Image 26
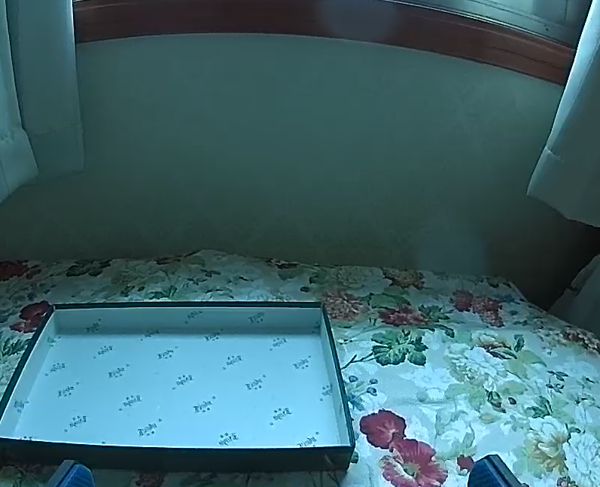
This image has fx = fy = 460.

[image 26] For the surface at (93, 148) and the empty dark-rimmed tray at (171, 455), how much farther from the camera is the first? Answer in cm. 33.2
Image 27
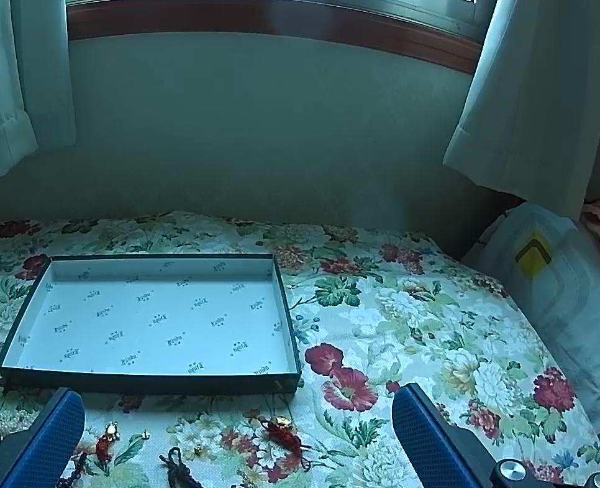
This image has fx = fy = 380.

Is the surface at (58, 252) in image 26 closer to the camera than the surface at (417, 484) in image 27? nope
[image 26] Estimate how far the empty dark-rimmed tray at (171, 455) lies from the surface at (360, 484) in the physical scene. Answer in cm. 16.4
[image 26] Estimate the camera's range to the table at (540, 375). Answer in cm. 49.6
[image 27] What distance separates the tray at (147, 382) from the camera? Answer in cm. 33.4
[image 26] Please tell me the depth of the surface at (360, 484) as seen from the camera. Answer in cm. 35.4
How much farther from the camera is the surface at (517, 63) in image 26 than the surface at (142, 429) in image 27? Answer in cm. 34.7
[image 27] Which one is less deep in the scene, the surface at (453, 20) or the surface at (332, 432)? surface at (332, 432)
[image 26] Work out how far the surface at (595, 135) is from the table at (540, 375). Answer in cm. 34.0
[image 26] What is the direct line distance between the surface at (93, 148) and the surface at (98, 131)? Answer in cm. 2.8
